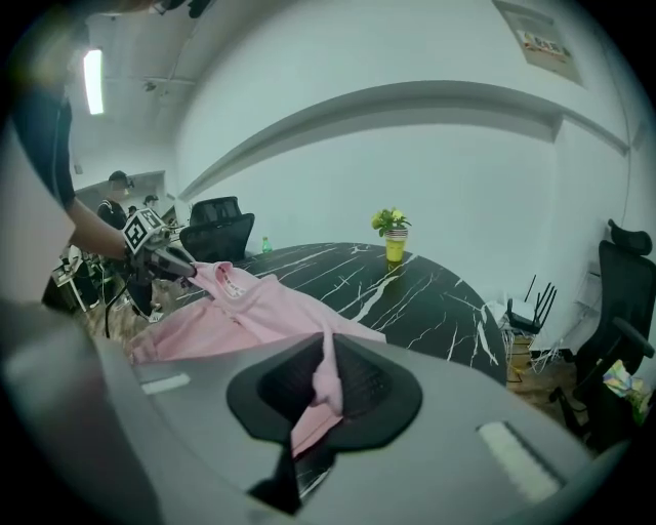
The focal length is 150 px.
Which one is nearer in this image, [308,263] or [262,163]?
[308,263]

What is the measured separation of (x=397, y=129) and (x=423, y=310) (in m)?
0.887

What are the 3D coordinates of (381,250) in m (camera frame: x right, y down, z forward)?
(0.194, -0.029, 0.588)

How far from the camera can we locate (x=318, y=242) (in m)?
1.134

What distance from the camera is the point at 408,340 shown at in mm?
206

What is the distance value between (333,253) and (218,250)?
0.873 meters

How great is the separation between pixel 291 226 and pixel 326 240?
1.095 ft

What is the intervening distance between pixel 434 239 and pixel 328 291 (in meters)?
0.726

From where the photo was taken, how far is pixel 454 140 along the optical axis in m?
0.534

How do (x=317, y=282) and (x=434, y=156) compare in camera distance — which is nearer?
(x=317, y=282)

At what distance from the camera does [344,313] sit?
0.924 ft

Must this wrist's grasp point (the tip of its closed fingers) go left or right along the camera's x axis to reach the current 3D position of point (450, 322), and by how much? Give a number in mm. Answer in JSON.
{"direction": "right", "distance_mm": 215}

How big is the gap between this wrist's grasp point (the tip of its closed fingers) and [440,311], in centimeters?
26.4

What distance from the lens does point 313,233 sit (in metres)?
1.128

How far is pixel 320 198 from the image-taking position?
1.005 metres

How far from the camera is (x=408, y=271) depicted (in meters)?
0.414

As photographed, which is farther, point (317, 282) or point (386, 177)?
point (386, 177)

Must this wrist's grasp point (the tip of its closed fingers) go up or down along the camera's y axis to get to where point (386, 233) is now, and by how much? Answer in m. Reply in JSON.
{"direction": "up", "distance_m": 0.131}

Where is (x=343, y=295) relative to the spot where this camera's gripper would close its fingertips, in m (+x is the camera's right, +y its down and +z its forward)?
(0.032, 0.030, 0.227)

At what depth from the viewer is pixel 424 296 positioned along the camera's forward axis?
300mm

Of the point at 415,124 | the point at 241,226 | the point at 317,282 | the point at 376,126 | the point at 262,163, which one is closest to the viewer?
the point at 317,282

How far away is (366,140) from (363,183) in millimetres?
245

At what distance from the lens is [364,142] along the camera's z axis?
0.747 meters

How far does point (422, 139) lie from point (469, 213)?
45.1 centimetres

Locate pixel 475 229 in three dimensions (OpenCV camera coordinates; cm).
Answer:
(75.0, -15.2, 63.4)

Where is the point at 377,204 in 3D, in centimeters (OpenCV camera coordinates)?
(26.2, -31.0, 84.6)

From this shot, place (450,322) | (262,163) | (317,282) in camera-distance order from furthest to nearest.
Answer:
(262,163) > (317,282) > (450,322)
